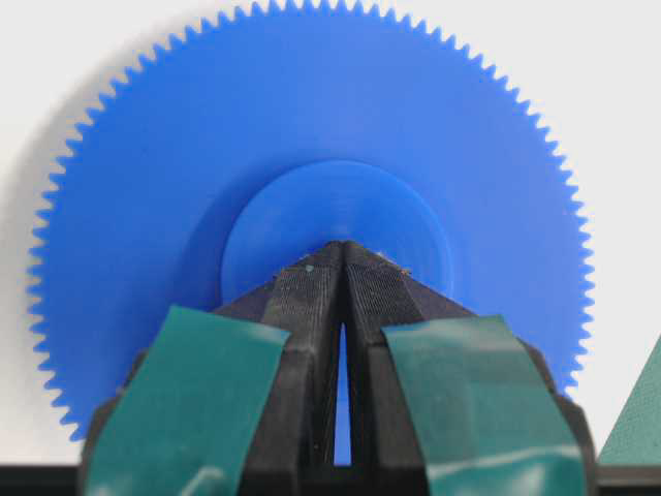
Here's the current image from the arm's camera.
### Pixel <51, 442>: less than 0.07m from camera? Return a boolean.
false

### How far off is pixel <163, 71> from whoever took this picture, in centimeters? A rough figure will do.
15

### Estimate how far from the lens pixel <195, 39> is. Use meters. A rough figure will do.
0.15

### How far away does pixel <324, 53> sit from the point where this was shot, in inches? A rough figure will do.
7

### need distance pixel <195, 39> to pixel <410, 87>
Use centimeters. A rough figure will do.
6

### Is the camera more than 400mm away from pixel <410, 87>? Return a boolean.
false

